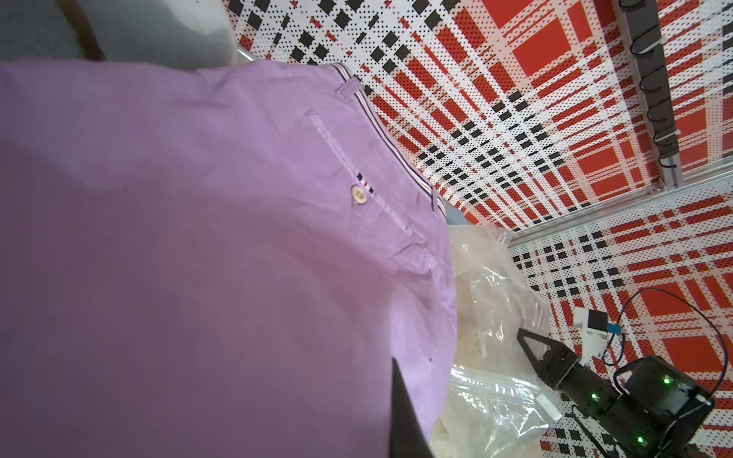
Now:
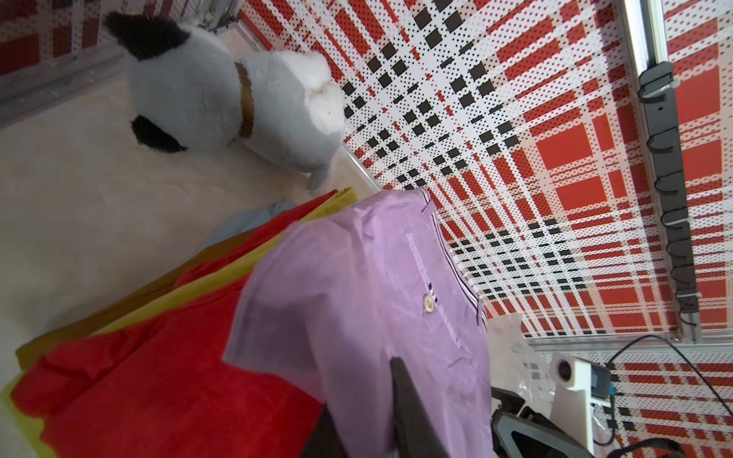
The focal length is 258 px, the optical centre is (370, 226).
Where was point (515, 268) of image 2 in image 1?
[490, 162]
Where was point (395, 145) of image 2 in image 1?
[324, 50]
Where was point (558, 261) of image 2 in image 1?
[531, 141]
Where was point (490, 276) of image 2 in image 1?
[467, 180]
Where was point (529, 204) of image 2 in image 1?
[488, 81]
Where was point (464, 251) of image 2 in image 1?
[434, 159]
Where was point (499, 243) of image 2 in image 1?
[468, 139]
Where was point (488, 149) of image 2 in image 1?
[427, 21]
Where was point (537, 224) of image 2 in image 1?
[502, 104]
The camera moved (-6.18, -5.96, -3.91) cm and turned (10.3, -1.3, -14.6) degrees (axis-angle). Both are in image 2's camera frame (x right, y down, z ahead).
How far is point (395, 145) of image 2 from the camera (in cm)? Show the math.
In image 1: (324, 50)
Lens distortion: small, but non-square pixels can throw off triangulation
Estimated depth ≈ 56.2 cm
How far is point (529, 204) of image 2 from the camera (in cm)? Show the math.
In image 1: (488, 81)
Lens distortion: small, but non-square pixels can throw off triangulation
Estimated depth ≈ 57.2 cm
